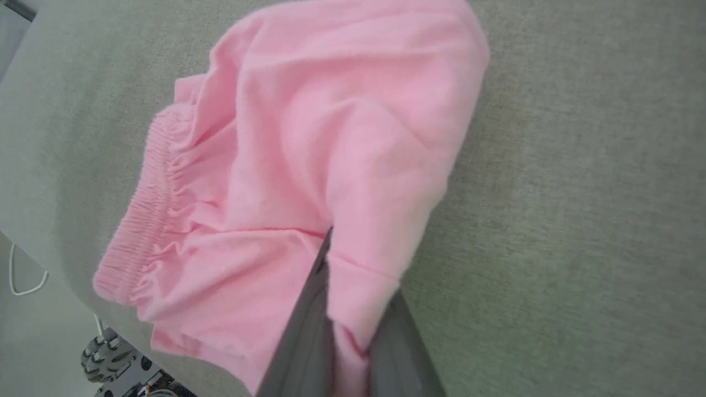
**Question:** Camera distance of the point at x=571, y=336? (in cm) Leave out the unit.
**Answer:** 10.2

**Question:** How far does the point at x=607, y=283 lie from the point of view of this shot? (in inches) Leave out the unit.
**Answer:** 4.0

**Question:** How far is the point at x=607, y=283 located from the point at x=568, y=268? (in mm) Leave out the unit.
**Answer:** 14

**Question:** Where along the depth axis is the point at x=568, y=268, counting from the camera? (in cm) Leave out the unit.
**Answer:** 10.6

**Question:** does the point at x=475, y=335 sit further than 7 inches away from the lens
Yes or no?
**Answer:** No.

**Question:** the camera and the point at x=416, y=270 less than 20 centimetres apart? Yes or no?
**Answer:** Yes.

